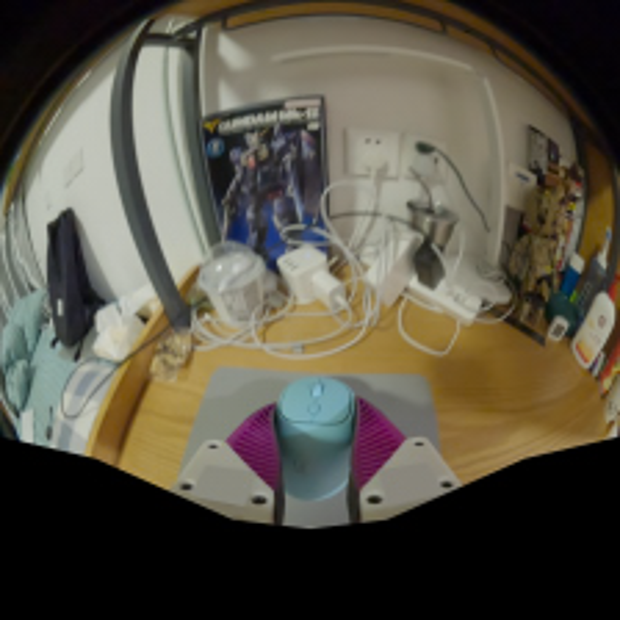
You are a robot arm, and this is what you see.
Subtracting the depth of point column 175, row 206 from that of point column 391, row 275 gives -11.0 centimetres.
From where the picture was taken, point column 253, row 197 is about 34.0 centimetres away.
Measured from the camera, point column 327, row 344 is 31.1 centimetres away.
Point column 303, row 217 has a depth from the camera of 35.5 centimetres.
